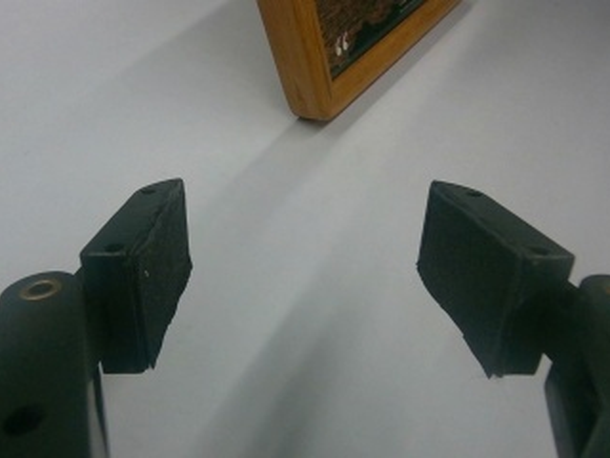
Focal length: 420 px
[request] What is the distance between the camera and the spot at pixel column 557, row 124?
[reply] 221 mm
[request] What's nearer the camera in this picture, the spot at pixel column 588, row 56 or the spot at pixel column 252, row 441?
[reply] the spot at pixel column 252, row 441
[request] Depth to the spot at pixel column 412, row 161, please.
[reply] 196 mm
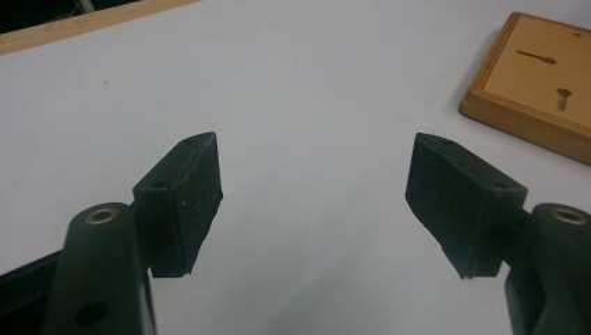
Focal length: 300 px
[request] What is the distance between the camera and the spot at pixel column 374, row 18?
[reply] 343 mm
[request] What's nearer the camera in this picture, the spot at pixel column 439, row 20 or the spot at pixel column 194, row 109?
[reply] the spot at pixel column 194, row 109
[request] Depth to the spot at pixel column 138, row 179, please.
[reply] 190 mm
